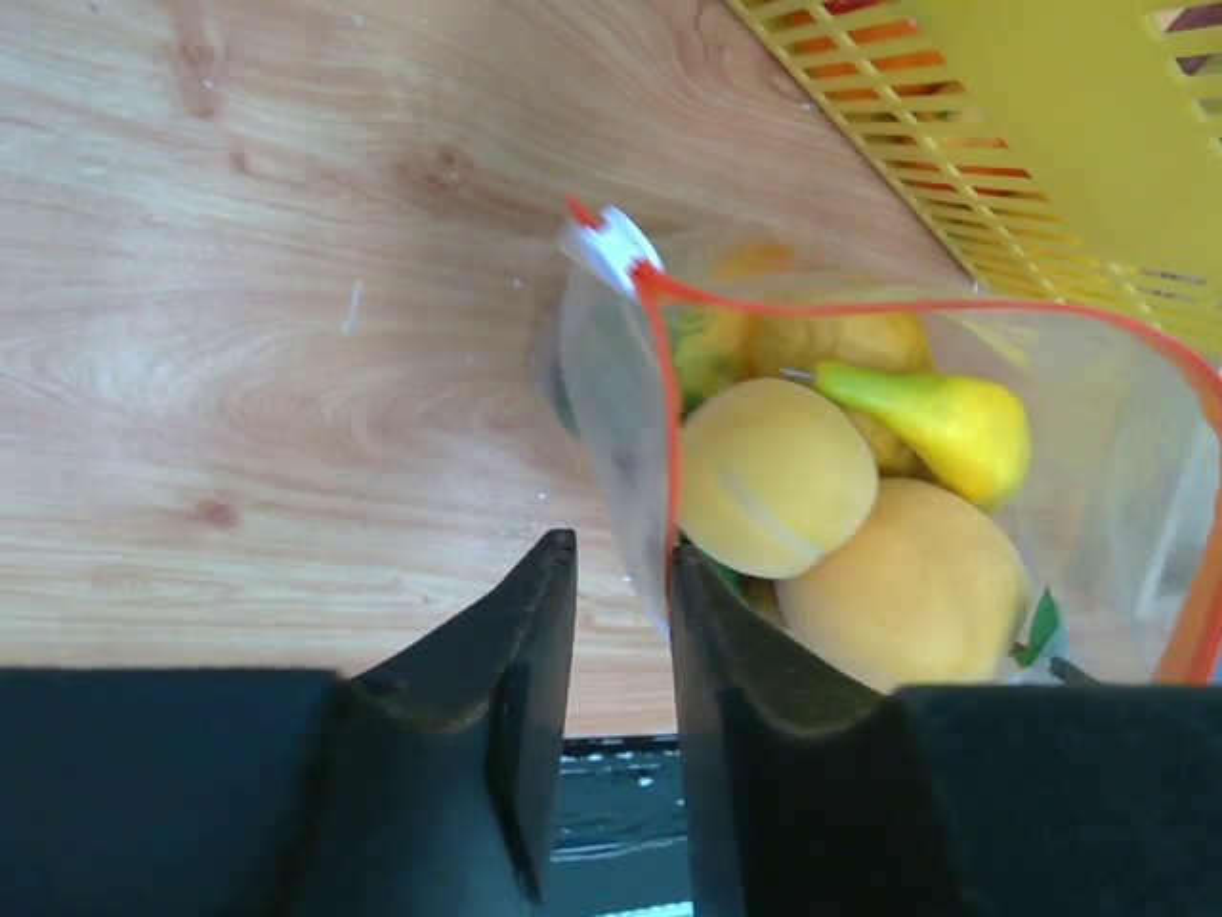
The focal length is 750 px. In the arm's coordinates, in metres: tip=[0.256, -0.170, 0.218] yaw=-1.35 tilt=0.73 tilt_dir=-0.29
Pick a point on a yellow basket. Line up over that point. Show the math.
Yellow basket: pixel (1045, 132)
Spot straight below the gripper: (440, 395)
Offset right in the picture ≈ 0.187 m
Offset up in the picture ≈ 0.107 m
Picture right, in the arm's axes = (cos(yaw), sin(yaw)) = (cos(-1.35), sin(-1.35)) = (0.219, -0.976)
Picture up, in the arm's axes = (-sin(yaw), cos(yaw)) = (0.976, 0.219)
Move = offset right · picture right + offset up · picture up = 0.187 · (0.219, -0.976) + 0.107 · (0.976, 0.219) = (0.145, -0.159) m
New position = tip + move = (0.256, -0.170) + (0.145, -0.159) = (0.401, -0.329) m
Length of the move = √(0.145² + (-0.159)²) = 0.215 m
Already lined up (within 0.02 m)? 0.215 ≥ 0.02, so no
